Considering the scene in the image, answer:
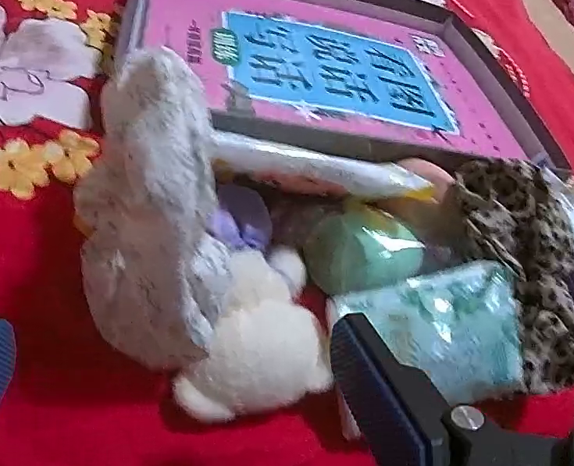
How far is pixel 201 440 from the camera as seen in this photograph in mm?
165

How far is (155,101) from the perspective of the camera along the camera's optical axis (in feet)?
0.364

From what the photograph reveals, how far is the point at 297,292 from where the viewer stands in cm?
20.1

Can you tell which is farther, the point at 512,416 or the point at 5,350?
the point at 512,416

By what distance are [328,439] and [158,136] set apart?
0.139 m

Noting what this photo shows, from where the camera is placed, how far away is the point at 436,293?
0.606 feet

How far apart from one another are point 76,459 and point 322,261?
131 mm

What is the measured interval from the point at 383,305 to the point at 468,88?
0.922ft

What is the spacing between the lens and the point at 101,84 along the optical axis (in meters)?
0.249

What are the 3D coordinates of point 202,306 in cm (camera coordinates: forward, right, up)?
(13.9, -2.4, -2.2)

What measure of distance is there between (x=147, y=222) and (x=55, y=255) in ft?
0.284

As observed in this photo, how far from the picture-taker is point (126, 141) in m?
0.112

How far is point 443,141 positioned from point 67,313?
26.2 centimetres

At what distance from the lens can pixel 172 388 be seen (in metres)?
0.162

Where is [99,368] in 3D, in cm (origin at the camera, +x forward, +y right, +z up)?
(16.4, -6.7, -5.2)

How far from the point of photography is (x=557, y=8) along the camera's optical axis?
81.3cm

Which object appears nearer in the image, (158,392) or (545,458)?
(545,458)

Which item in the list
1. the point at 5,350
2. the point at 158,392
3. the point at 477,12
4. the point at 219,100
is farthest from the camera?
the point at 477,12

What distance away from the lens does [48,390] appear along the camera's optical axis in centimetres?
15.3

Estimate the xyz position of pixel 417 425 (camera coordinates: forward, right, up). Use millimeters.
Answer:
(82, 26, -35)

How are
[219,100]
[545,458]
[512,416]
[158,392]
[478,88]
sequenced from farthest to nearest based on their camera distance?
[478,88]
[219,100]
[512,416]
[158,392]
[545,458]

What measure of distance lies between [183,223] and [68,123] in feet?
0.477

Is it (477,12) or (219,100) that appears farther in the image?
(477,12)
